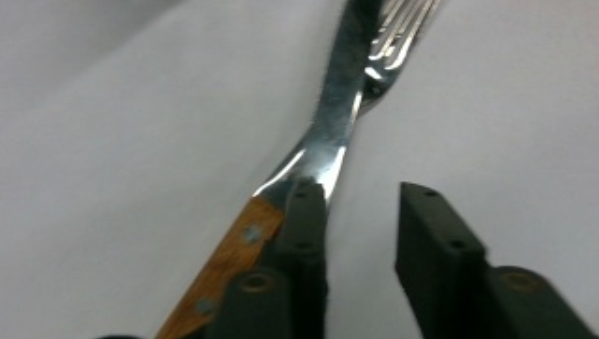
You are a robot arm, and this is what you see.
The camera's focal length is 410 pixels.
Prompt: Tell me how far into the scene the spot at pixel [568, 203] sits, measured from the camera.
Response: 6 inches.

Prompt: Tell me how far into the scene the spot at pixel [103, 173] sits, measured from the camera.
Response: 6 inches.

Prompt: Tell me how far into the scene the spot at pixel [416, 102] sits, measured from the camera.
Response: 6 inches.

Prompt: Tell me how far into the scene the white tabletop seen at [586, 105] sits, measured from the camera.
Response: 6 inches.

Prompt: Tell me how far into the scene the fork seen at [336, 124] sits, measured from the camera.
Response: 6 inches.

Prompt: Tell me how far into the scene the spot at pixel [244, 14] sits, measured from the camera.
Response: 6 inches.

